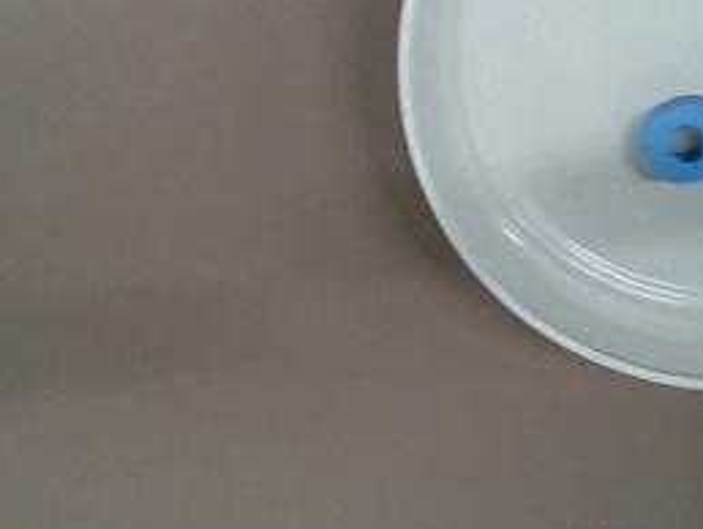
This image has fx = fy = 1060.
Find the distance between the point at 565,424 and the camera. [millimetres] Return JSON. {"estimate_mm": 358}
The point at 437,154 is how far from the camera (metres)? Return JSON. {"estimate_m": 0.293}
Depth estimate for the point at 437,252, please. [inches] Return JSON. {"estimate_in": 13.2}
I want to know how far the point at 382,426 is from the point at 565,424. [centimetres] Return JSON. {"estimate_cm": 6.1}
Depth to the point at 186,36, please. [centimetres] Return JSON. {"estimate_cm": 31.1}
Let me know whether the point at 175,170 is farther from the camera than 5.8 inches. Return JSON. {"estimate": true}
